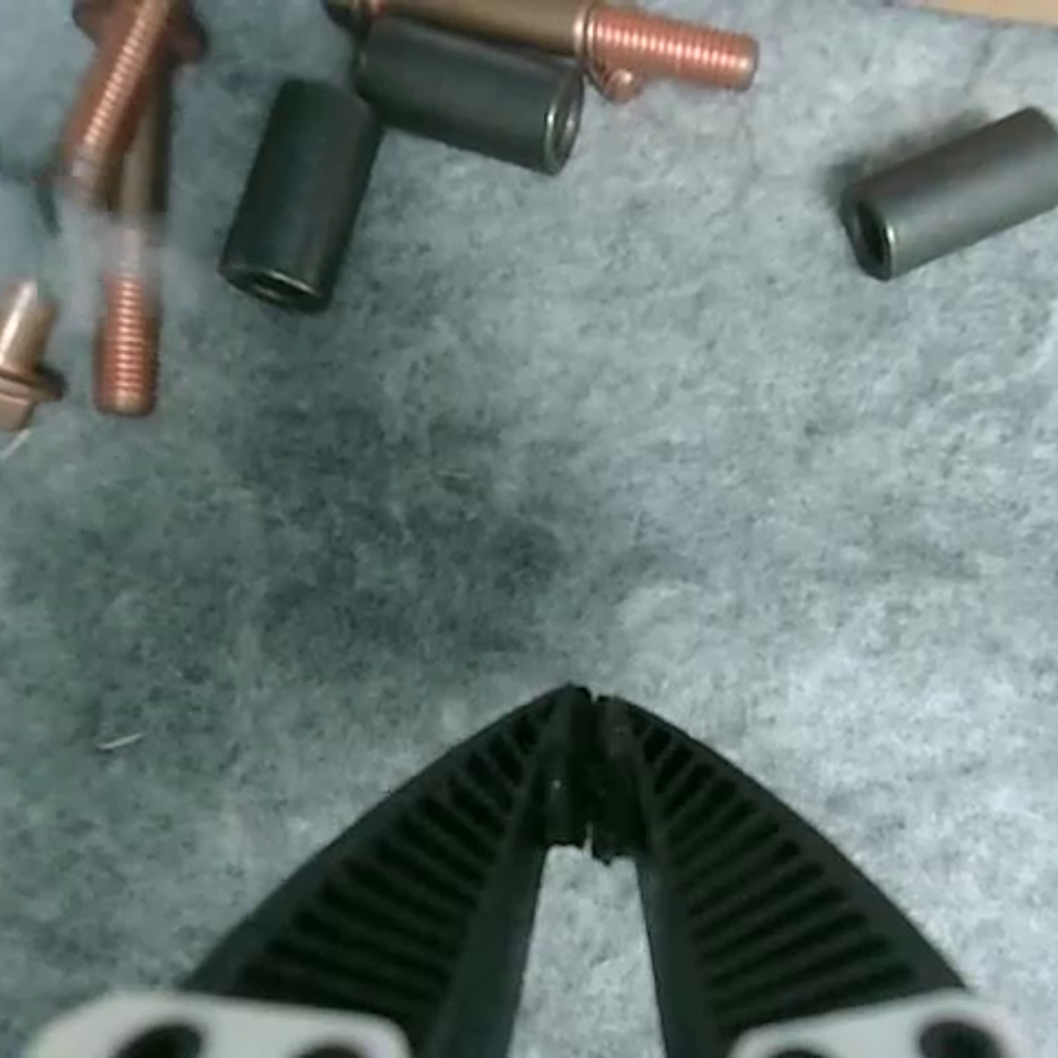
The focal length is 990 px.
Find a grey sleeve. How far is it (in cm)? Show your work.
Position in the image: (957, 192)
Edges: (937, 145), (978, 241)
Size in the image = √((978 - 937)² + (241 - 145)²) = 104 px
Actual size ≈ 1.7 cm
Depth = focal length · actual size / size in the image = 990 · 1.7 / 104 = 16.2 cm
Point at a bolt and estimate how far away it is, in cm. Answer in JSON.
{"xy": [594, 38], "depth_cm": 16.4}
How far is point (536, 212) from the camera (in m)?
0.174
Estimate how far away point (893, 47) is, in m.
0.181
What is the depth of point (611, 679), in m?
0.161
